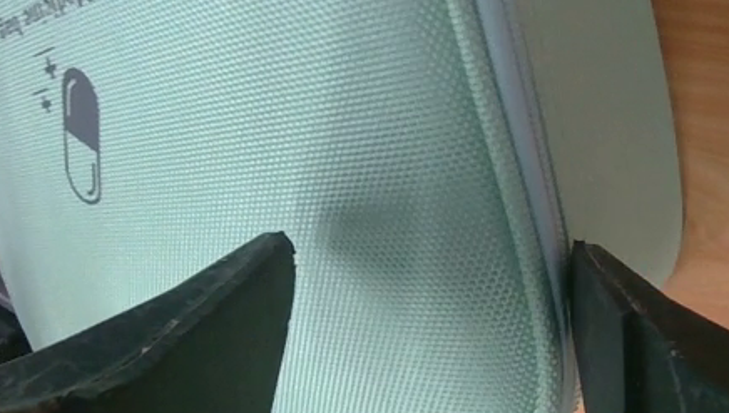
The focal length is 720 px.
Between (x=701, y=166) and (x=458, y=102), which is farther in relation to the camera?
(x=701, y=166)

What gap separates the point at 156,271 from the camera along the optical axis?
0.20 metres

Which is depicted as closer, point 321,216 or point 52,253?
point 321,216

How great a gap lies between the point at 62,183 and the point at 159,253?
46 mm

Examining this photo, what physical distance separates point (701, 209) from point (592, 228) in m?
0.07

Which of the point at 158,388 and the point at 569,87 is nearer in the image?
the point at 158,388

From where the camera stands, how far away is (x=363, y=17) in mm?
134

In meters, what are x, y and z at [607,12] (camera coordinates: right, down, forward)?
(0.060, -0.048, 0.169)

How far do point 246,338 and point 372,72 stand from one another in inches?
2.11

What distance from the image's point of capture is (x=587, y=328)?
118 mm

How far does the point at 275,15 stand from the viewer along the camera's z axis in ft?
0.48

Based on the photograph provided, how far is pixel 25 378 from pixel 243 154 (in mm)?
90

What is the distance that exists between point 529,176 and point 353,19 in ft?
0.15

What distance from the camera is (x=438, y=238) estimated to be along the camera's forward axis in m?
0.14

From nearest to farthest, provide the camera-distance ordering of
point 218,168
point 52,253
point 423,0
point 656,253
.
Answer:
point 423,0
point 218,168
point 656,253
point 52,253

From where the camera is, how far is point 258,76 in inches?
6.13

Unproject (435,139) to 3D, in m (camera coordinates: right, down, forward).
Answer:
(0.014, -0.013, 0.133)

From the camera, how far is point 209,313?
0.10 m

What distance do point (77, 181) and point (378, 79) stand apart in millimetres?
119

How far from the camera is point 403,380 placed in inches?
6.22

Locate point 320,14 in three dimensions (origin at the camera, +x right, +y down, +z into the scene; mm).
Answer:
(-8, -37, 140)

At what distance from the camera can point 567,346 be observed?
0.458 feet

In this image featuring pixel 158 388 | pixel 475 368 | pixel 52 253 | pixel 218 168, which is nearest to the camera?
pixel 158 388
